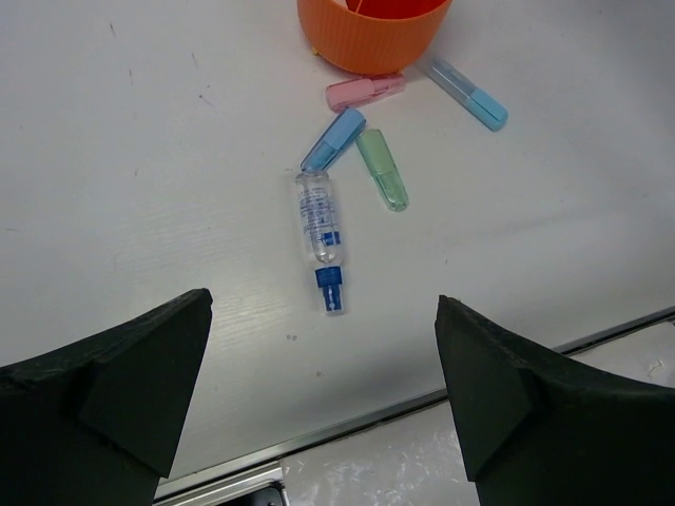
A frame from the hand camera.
- What is the depth gap between the gripper fingertips and the green highlighter at pixel column 371, row 142, along the approach direction only? Roughly is fine.
- 26 cm
- How much do the fingers need to go left or right to get in line with the blue highlighter at pixel column 490, row 113? Roughly is fine.
- Right: 16 cm
- Check: the green highlighter at pixel column 371, row 142 lies to the left of the end effector? Write 1 for yes and 0 for no.
- 0
- From the wrist camera view, how far is the pink highlighter at pixel column 364, row 90 from the fingertips? Roughly is fine.
- 33 cm
